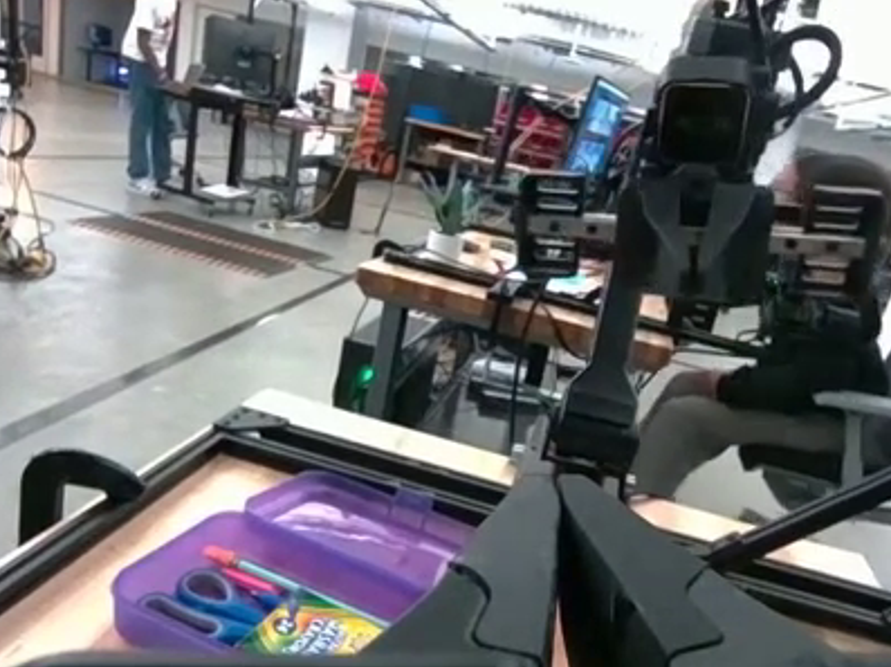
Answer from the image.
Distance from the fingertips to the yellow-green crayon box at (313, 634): 43.8 cm.
